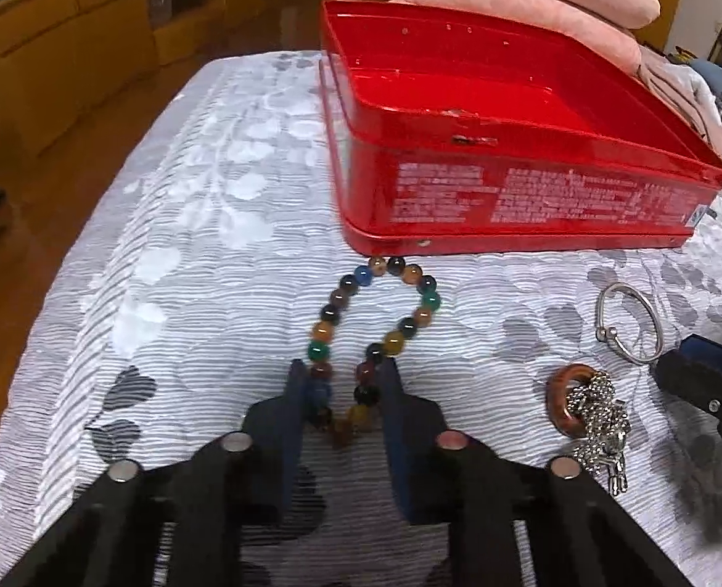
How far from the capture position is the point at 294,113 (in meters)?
0.23

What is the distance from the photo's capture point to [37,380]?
0.11 m

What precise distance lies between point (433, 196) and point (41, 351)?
0.17m

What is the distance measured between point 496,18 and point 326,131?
0.21 metres

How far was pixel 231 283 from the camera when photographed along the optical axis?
0.15 m

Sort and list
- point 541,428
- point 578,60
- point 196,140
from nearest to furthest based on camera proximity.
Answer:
point 541,428, point 196,140, point 578,60

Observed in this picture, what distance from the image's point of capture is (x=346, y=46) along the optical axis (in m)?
0.27

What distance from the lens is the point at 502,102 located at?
285 millimetres

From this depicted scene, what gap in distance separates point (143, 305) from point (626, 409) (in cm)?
20.5

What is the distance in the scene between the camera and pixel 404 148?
0.12 m

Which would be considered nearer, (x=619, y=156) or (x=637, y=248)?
(x=619, y=156)

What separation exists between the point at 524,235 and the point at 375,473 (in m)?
0.12

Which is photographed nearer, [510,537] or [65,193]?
[510,537]

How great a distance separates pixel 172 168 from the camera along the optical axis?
7.43 inches

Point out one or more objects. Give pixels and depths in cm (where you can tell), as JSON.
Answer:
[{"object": "bead bracelet", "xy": [380, 322]}, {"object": "patterned bedspread", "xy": [195, 248], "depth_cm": 15.6}]

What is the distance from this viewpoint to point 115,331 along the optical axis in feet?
0.41

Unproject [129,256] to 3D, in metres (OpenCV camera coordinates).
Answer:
(-0.105, -0.016, 0.149)

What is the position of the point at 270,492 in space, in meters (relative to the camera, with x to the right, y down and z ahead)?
(-0.017, 0.040, 0.066)
